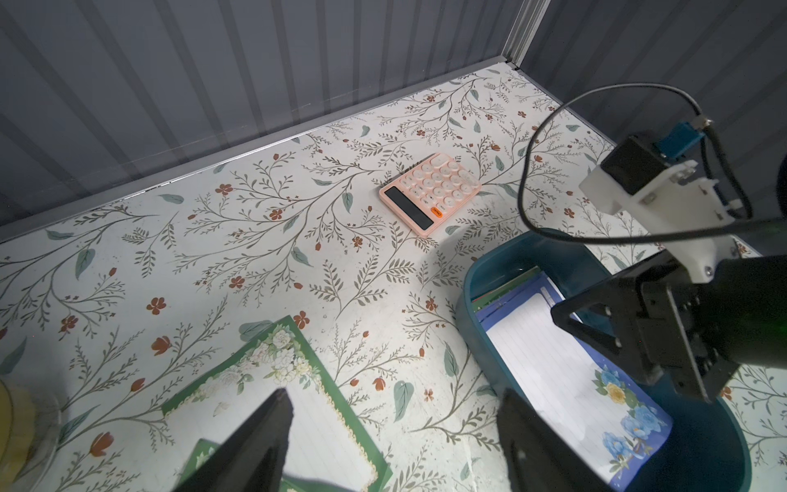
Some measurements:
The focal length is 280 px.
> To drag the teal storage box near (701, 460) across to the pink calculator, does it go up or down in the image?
Up
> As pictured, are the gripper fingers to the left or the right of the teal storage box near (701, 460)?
Left
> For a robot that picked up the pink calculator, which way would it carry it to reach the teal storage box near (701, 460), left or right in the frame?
Right
